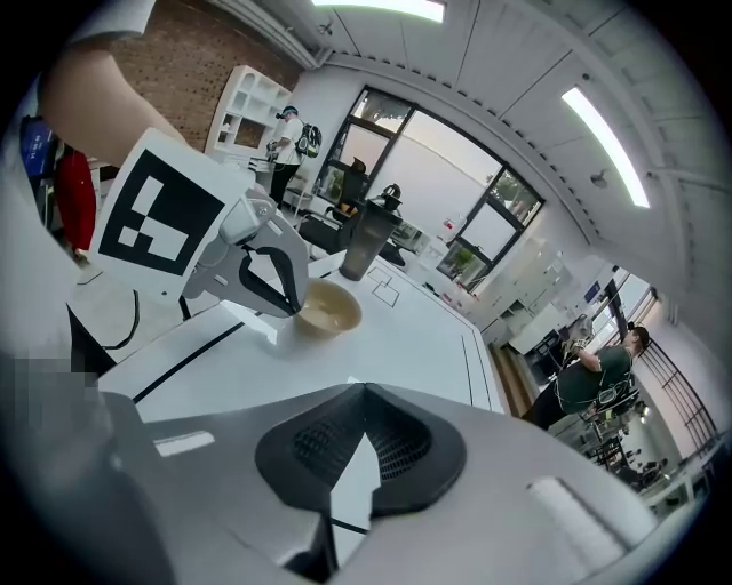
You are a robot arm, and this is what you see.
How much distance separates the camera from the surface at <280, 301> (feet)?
0.6

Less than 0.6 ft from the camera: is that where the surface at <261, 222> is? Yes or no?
yes

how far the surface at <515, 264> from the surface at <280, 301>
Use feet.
10.4

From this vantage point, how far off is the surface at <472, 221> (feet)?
8.1

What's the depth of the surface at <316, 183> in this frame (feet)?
8.8

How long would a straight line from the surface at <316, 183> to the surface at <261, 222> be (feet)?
10.9

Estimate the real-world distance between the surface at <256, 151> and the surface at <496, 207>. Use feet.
12.5

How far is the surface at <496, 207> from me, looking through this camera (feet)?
7.4

